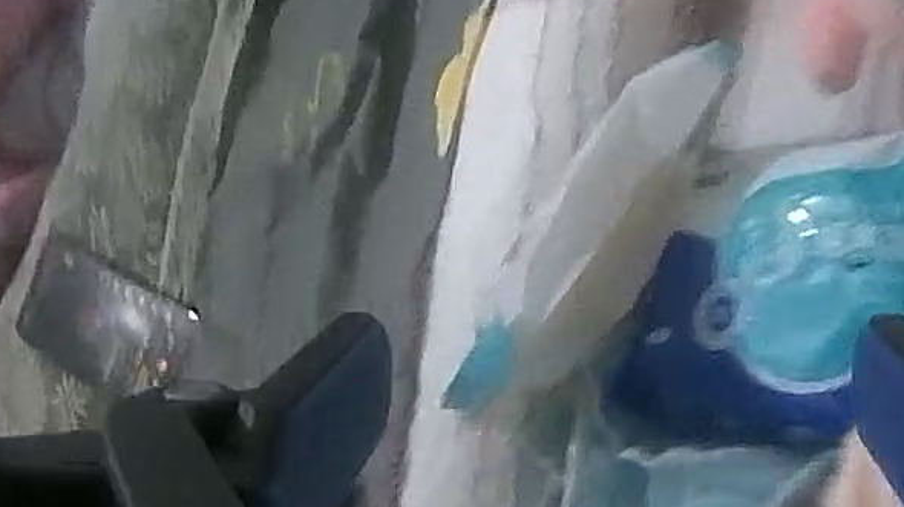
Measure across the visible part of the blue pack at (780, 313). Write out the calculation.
Actual span ≈ 9.8 cm
Endpoints: (717, 441), (867, 141)
Span in pixels = √((867 − 717)² + (441 − 141)²) = 335 px
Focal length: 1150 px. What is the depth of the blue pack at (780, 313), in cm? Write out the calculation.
Depth = focal length × actual span / span in pixels = 1150 × 9.8 / 335 = 33.6 cm
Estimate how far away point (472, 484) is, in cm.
38.8
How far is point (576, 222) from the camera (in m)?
0.352
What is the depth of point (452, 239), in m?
0.429
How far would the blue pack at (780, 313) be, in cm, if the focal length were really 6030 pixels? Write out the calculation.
Depth = focal length × actual span / span in pixels = 6030 × 9.8 / 335 = 176.4 cm
